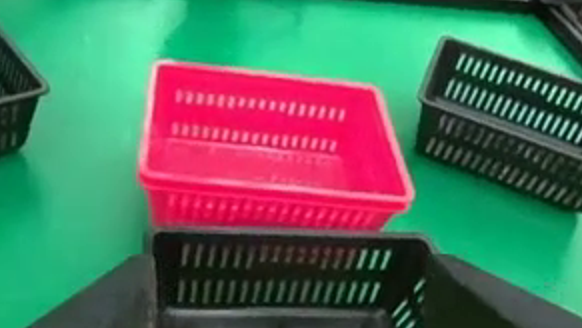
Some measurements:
[request] Need depth of the point at (455,181) from the camera.
Options: 104.9 centimetres | 48.5 centimetres | 226.8 centimetres
[reply] 48.5 centimetres
[request] please estimate depth for the point at (459,135)
Options: 86.0 centimetres | 25.8 centimetres | 47.1 centimetres | 14.1 centimetres
[reply] 47.1 centimetres
[request] Determine the distance from the point at (455,181) to the point at (503,25).
Options: 14.3 centimetres | 29.0 centimetres
[reply] 29.0 centimetres
[request] In this picture, how far from the camera is the point at (121,247)?
Options: 18.8 centimetres | 37.0 centimetres
[reply] 37.0 centimetres
[request] how far between the point at (155,135) and the point at (459,135)
Options: 21.5 centimetres | 30.5 centimetres
[reply] 21.5 centimetres
[request] Okay, the point at (575,211) versus the point at (155,135): which one's closer to the camera?
Options: the point at (155,135) | the point at (575,211)
[reply] the point at (155,135)
